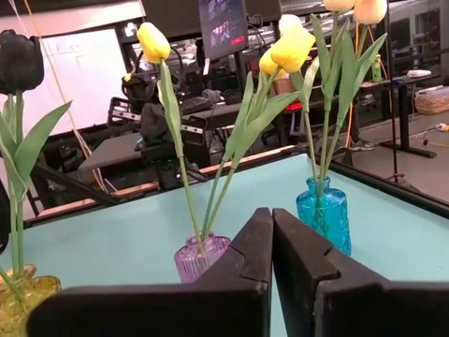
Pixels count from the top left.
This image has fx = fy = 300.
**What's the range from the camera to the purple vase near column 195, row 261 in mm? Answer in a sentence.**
The estimated depth of the purple vase near column 195, row 261 from the camera is 339 mm.

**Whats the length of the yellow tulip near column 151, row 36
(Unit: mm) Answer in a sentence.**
The actual length of the yellow tulip near column 151, row 36 is close to 45 mm.

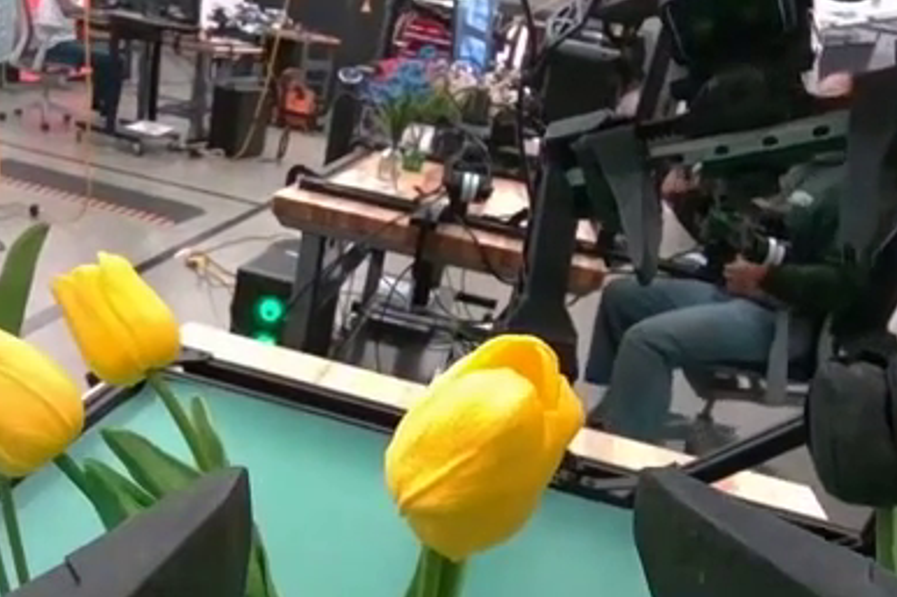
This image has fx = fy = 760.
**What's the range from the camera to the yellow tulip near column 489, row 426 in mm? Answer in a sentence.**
The estimated depth of the yellow tulip near column 489, row 426 from the camera is 139 mm.

